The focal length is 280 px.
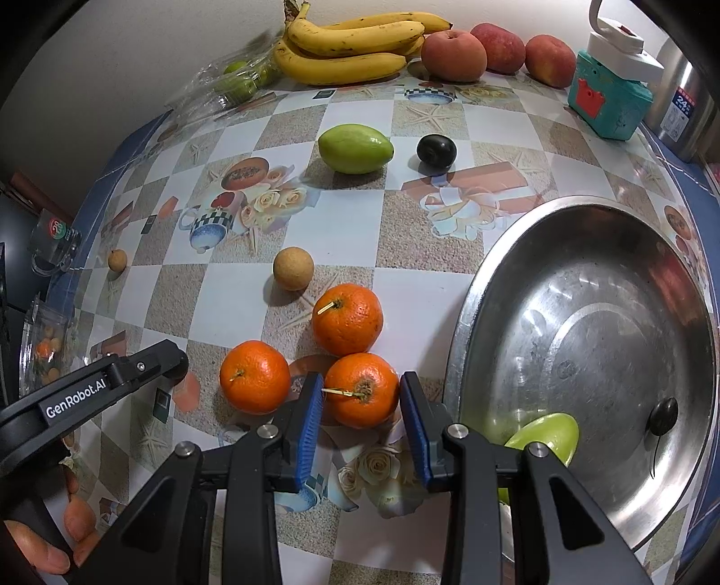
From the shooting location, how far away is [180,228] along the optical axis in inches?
8.61

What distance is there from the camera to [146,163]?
293 millimetres

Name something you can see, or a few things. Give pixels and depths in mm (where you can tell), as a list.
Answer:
- brown longan (294,269): 154 mm
- teal box (608,104)
- metal bowl (468,315): 116 mm
- orange (365,405): 118 mm
- dark plum (663,416)
- green fruit (547,434): 96 mm

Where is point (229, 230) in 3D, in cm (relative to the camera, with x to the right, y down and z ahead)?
(-10.6, -6.5, 20.2)

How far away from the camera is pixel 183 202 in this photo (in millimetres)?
231

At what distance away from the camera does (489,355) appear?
0.128 meters

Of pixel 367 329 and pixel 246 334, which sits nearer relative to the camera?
pixel 367 329

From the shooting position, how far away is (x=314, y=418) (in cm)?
9.8

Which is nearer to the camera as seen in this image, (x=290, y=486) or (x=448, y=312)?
(x=290, y=486)

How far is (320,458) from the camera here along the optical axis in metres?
0.140

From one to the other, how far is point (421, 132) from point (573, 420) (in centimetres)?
23.4

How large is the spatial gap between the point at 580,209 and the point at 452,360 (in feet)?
0.414

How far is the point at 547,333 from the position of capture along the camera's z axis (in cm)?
13.4

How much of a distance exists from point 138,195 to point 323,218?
30.9 centimetres

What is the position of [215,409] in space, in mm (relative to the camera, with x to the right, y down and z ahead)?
(-97, 67, 159)

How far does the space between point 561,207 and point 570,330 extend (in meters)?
0.074

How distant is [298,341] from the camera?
0.535ft
